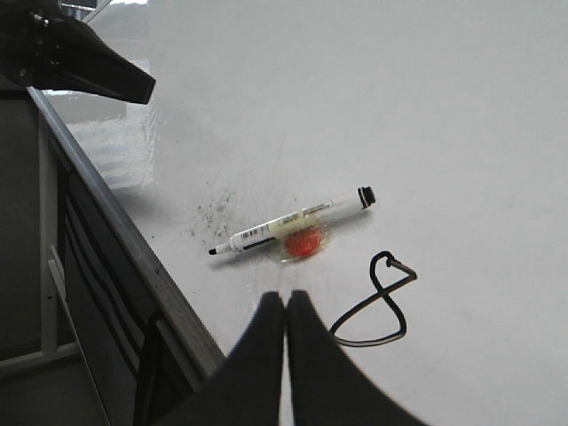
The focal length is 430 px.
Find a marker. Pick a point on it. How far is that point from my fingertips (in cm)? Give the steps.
Where the fingertips would meet: pixel (290, 321), depth ≈ 11.7 cm
Marker: pixel (340, 208), depth ≈ 31.4 cm
Forward = object depth − fingertip depth = 31.4 − 11.7 = 19.7 cm
Right of the fingertips ≈ 3.8 cm
Down from the fingertips ≈ -2.9 cm
Straight-line distance = √(forward² + right² + down²) = √(19.7² + 3.8² + (-2.9)²) = 20.3 cm
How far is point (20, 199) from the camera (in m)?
0.955
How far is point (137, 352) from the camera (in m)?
0.544
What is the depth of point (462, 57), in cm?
34.3
